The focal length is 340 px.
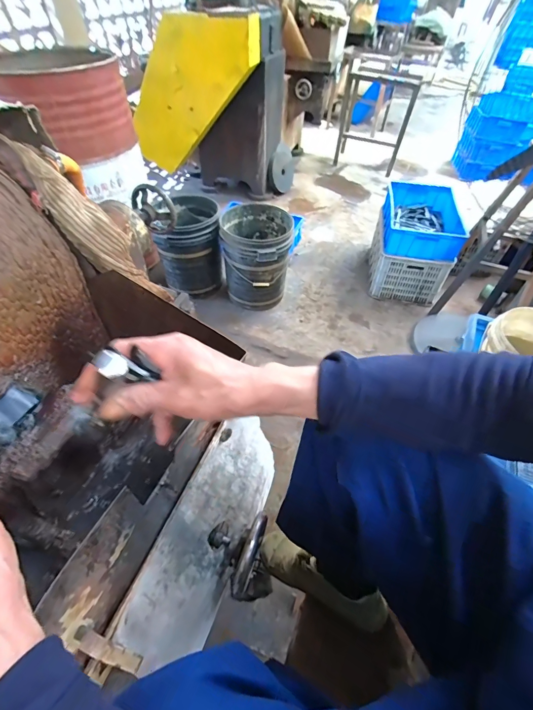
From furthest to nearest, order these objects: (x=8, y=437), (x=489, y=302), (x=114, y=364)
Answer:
(x=489, y=302) > (x=8, y=437) > (x=114, y=364)

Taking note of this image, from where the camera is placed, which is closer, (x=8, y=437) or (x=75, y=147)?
(x=8, y=437)

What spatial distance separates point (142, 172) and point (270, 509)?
175.6cm

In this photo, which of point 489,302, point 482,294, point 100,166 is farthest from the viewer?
point 482,294

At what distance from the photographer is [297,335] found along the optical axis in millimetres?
1773

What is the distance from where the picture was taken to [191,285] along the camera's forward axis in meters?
1.892

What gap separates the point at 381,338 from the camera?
1.745 meters

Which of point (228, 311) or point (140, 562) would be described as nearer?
point (140, 562)

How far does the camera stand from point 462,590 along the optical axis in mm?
301

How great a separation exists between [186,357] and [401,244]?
5.543 feet

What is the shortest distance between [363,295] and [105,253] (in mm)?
1751

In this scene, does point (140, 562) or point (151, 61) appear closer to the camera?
point (140, 562)

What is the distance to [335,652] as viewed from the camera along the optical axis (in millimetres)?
625

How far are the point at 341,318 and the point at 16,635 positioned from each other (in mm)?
1791

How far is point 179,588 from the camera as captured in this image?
450mm

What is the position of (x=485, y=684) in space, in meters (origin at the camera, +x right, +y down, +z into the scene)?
(0.166, 0.250, 0.260)

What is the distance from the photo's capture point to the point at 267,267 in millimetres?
1642

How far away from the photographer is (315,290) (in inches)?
81.08

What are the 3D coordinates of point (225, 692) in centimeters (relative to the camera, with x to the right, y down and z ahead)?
(-2.9, 23.4, 23.7)

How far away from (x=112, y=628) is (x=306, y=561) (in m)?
0.351

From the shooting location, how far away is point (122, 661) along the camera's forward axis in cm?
36.1

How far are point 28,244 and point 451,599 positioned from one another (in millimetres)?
628

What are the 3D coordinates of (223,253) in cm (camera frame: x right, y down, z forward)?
(-21.3, -49.7, 168.6)
